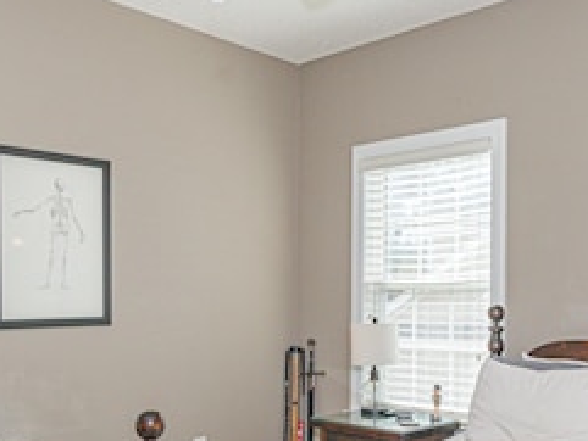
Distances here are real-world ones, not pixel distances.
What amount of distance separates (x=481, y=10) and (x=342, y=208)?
54.8 inches

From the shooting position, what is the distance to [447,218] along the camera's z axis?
410cm

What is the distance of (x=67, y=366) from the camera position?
3878 mm

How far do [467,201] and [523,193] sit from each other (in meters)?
0.37

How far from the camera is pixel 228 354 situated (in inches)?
178

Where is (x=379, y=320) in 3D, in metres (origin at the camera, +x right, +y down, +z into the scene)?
(0.52, 0.61, 4.46)

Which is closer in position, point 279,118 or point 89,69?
point 89,69

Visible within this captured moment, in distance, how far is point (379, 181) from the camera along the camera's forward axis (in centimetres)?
450

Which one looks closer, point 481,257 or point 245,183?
point 481,257

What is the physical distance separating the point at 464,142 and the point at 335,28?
1021 mm

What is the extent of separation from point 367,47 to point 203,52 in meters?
0.95

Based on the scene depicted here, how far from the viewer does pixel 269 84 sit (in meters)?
4.93

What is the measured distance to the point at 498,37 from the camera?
3.94 meters

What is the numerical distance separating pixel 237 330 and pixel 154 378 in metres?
0.63

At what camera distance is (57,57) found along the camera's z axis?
402cm

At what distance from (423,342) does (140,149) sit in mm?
1875

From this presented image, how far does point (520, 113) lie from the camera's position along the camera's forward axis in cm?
379

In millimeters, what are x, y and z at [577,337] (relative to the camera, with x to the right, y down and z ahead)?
(1352, 556, 3423)

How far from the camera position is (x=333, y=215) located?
15.6 feet

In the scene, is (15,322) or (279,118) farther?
(279,118)

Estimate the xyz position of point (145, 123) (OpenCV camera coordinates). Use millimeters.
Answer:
(-784, -504, 4317)
